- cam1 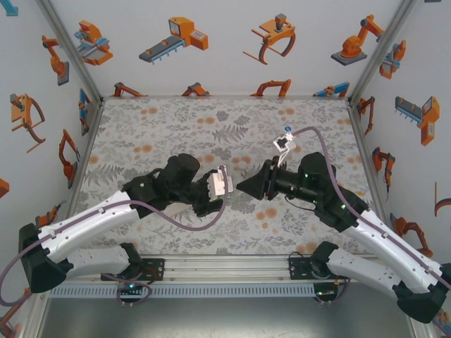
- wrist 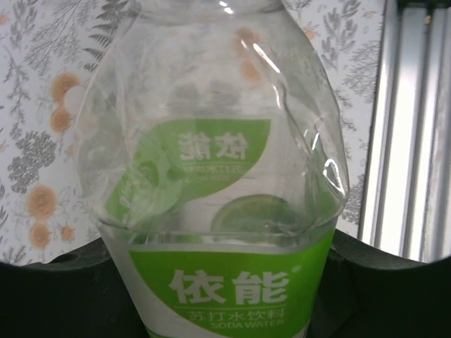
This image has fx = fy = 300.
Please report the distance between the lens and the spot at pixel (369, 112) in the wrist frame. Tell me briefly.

The spot at pixel (369, 112) in the wrist frame sits about 12.6 inches away.

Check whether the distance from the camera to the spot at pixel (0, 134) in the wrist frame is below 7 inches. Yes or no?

No.

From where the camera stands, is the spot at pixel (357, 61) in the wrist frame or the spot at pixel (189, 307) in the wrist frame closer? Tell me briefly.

The spot at pixel (189, 307) in the wrist frame, by the look of it.

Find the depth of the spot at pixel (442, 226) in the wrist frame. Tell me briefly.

Roughly 11.9 inches from the viewpoint.

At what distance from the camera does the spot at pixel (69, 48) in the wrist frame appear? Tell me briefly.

Close to 14.9 inches.

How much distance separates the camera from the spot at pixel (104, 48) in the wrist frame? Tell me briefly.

Depth: 14.6 inches.

